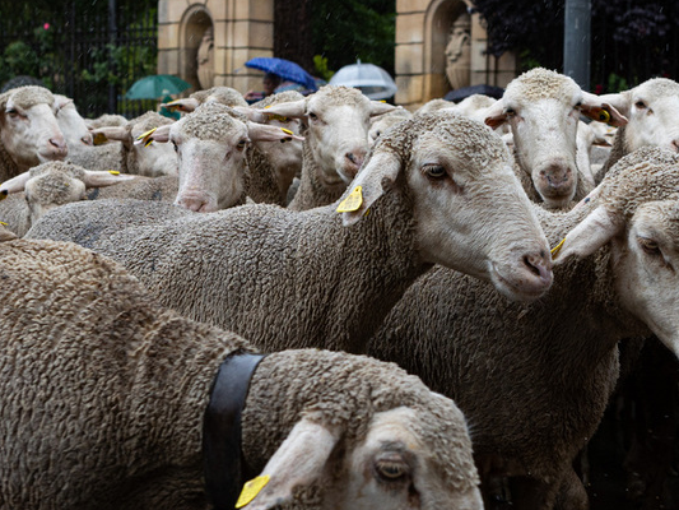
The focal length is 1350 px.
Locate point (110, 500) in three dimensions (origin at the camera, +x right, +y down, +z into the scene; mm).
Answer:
(-532, 570, 3099)

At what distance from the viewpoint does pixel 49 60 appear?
2320 cm

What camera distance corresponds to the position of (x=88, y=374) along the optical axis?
3071mm

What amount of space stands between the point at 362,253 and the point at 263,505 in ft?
5.68

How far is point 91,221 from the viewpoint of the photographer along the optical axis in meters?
5.73

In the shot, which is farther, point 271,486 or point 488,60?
point 488,60

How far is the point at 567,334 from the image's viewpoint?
174 inches

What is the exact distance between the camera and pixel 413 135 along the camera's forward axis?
13.8 ft

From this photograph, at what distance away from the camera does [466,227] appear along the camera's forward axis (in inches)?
159

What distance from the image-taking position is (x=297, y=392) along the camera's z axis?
2878 mm

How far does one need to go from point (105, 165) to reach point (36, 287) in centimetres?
596

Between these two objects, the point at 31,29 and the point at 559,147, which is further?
the point at 31,29

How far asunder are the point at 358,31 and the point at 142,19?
4900 millimetres

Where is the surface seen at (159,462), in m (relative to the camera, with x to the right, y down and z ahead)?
(-0.41, 0.47, 3.06)

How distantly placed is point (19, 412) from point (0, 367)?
128 mm

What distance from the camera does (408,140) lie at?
4.19 meters

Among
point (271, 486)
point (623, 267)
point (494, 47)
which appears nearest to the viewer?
point (271, 486)

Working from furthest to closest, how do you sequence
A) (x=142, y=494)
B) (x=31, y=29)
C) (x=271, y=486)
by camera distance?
(x=31, y=29) > (x=142, y=494) > (x=271, y=486)

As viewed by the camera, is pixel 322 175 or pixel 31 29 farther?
pixel 31 29

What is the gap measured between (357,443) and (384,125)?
13.0 feet

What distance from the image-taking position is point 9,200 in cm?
738

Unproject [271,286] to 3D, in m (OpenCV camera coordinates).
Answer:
(-0.22, 0.10, 4.40)

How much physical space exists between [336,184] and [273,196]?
98 cm
